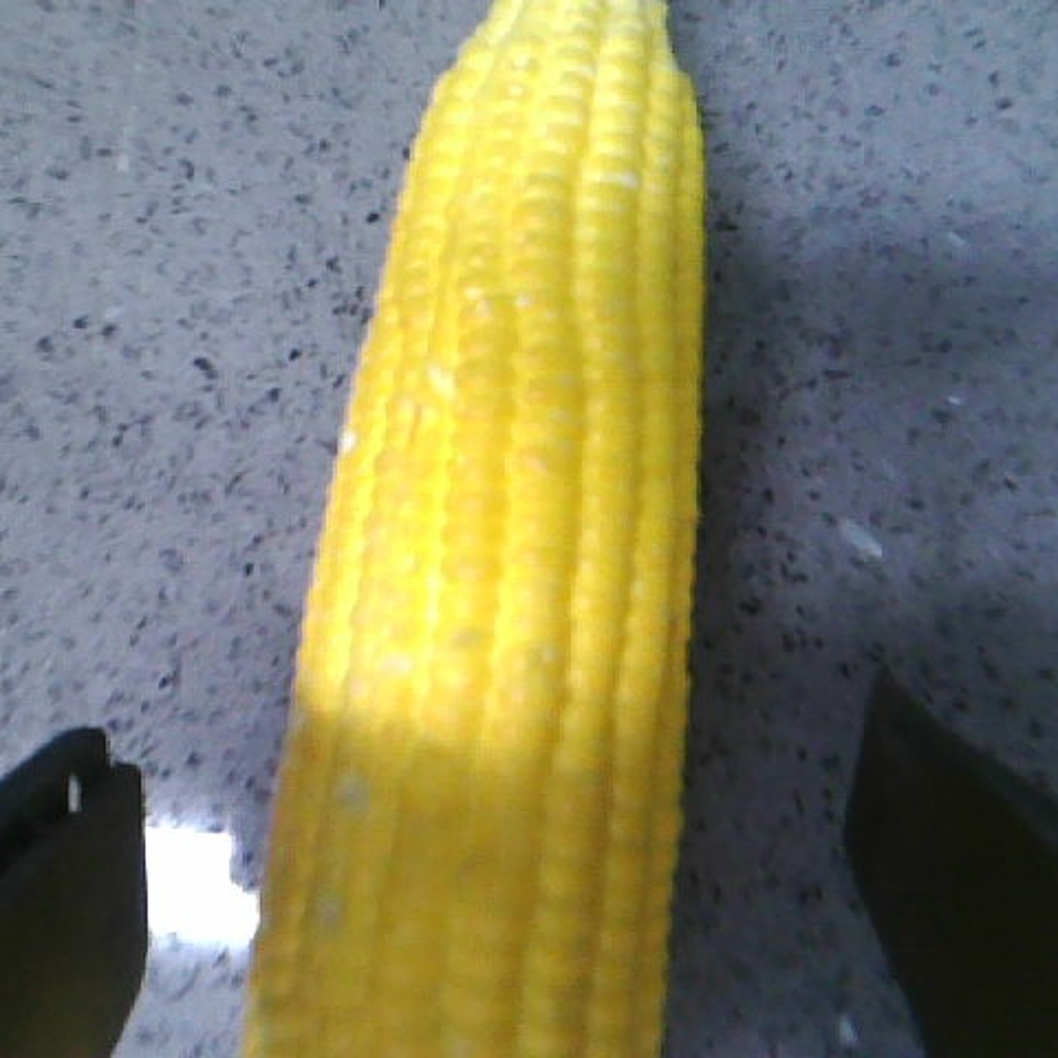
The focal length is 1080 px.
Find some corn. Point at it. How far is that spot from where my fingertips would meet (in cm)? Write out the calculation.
Where the fingertips would meet: pixel (497, 801), depth ≈ 11.7 cm
Corn: pixel (479, 821), depth ≈ 11.4 cm
Ahead = object depth - fingertip depth = 11.4 - 11.7 = -0.3 cm
Right of the fingertips ≈ -0.2 cm
Down from the fingertips ≈ 0.1 cm
Straight-line distance = √(ahead² + right² + down²) = √((-0.3)² + (-0.2)² + 0.1²) = 0.4 cm
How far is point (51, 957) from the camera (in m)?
0.096
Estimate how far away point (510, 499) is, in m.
0.120
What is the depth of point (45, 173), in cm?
18.3
